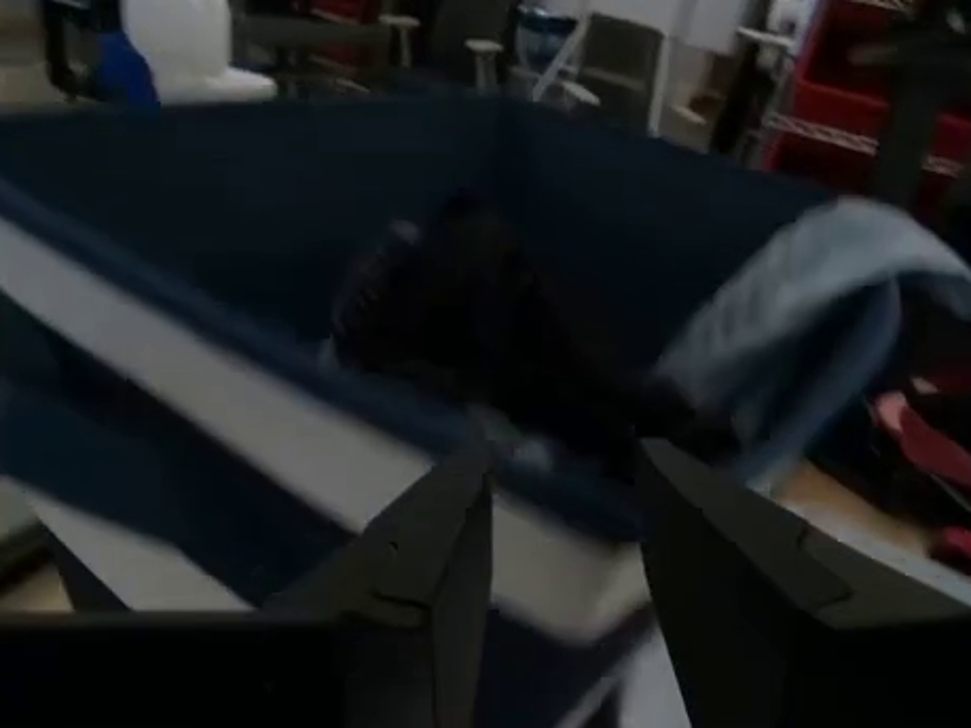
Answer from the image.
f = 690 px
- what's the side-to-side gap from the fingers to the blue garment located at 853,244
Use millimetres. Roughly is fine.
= 159 to the right
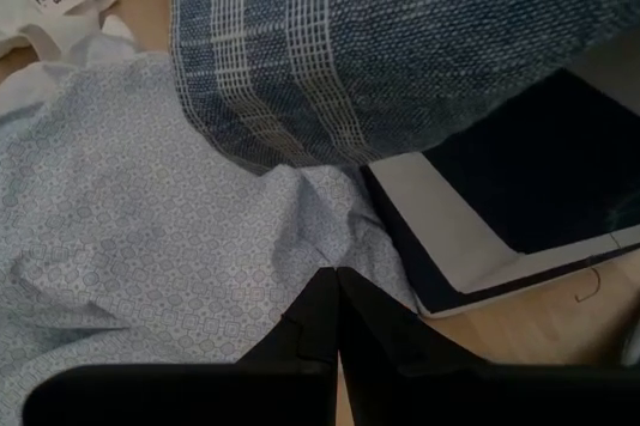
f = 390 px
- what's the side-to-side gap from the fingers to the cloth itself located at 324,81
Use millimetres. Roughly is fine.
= 6 to the left
